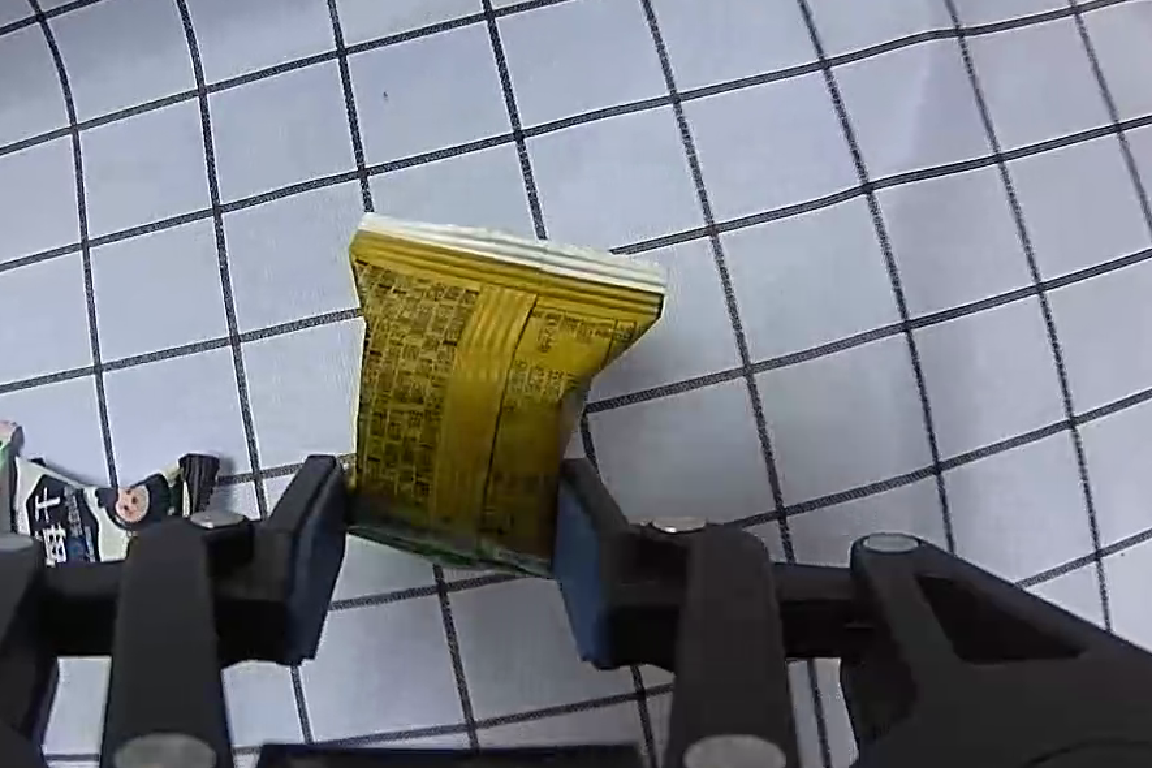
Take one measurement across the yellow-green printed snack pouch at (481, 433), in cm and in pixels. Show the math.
Real span ≈ 4.7 cm
Edge pixels: (463, 557), (512, 236)
Apparent span = sqrt((512 - 463)^2 + (557 - 236)^2) = 325 px
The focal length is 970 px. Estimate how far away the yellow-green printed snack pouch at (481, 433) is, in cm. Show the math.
Distance = focal length * real span / apparent span = 970 * 4.7 / 325 = 14.0 cm
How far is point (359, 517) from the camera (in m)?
0.139
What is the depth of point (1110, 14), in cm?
22.5
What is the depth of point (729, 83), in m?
0.240
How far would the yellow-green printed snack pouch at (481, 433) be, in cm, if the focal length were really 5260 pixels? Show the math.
Distance = focal length * real span / apparent span = 5260 * 4.7 / 325 = 76.1 cm
